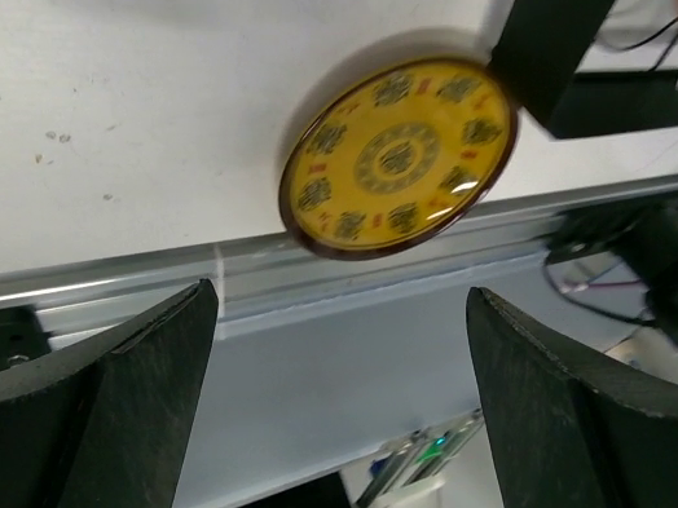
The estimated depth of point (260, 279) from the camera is 35 cm.
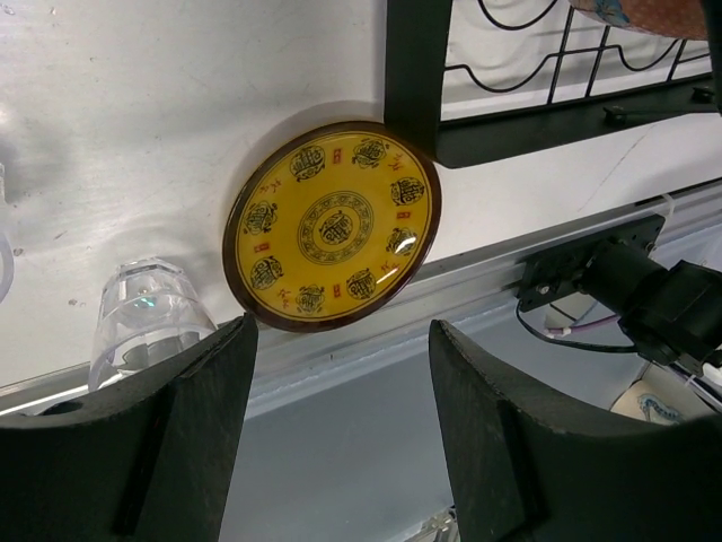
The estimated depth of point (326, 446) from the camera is 44 cm.
